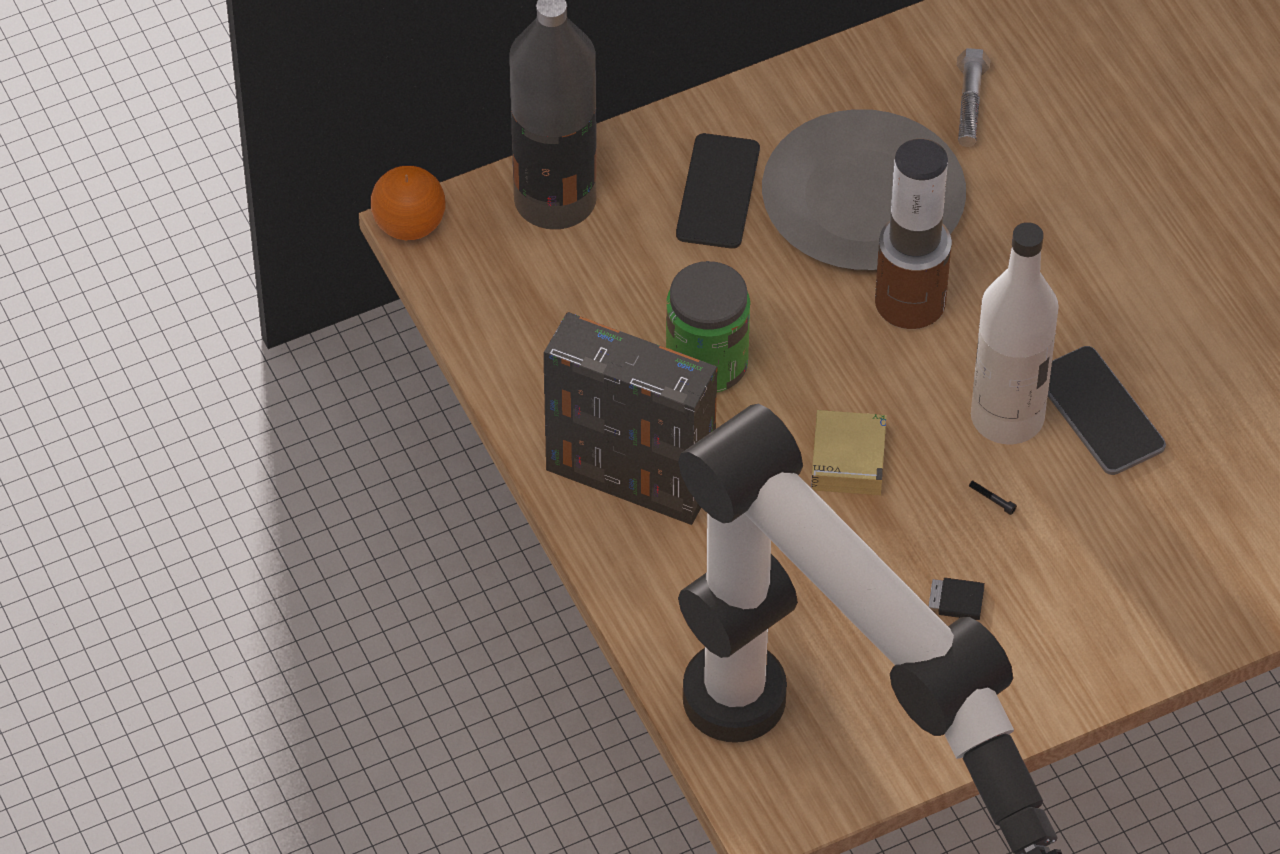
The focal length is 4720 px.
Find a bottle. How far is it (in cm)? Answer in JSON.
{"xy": [1015, 345], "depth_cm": 468.1}
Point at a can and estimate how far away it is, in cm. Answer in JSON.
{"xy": [912, 283], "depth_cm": 483.4}
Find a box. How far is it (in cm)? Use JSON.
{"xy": [625, 414], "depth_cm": 465.5}
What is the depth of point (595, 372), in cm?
462.0
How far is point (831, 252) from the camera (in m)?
4.945
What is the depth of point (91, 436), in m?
5.588
